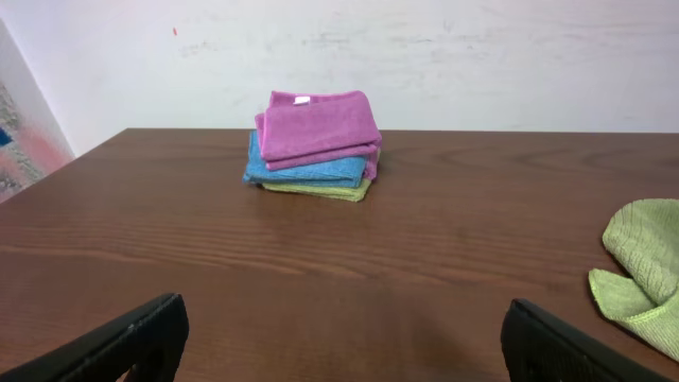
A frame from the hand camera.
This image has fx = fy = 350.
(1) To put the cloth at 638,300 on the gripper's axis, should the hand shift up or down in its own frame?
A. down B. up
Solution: A
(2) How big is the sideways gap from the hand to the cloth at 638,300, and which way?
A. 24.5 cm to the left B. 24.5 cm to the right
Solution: B
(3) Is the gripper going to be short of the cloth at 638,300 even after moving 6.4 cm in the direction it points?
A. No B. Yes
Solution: B
